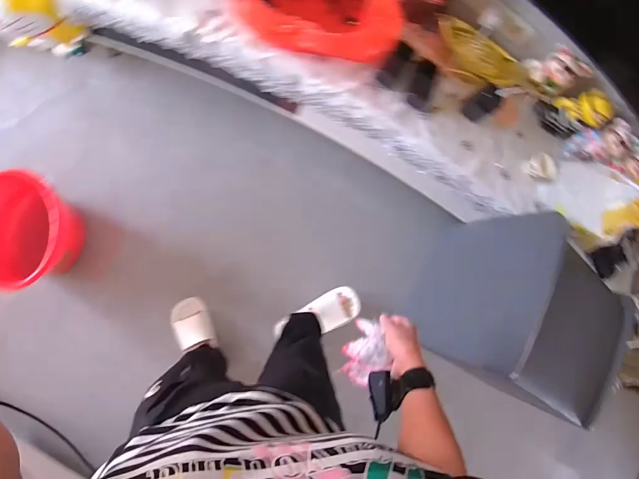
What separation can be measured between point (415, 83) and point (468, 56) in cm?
16.4

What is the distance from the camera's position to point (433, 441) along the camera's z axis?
1.298 feet

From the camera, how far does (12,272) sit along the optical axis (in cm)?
72.3

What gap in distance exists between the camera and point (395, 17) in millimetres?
722

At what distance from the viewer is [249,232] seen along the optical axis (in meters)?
1.199

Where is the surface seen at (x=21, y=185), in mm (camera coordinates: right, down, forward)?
(-728, -161, 762)

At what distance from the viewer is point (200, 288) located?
1.138 metres

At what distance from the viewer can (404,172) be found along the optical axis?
3.547ft

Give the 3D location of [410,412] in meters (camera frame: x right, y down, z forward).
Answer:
(0.126, 0.213, 0.455)

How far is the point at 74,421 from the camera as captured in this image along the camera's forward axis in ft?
3.139

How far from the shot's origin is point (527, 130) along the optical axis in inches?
39.48

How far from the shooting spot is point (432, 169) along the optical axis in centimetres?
99.1

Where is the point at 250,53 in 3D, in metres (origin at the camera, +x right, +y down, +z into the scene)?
(-0.132, -0.415, 0.789)
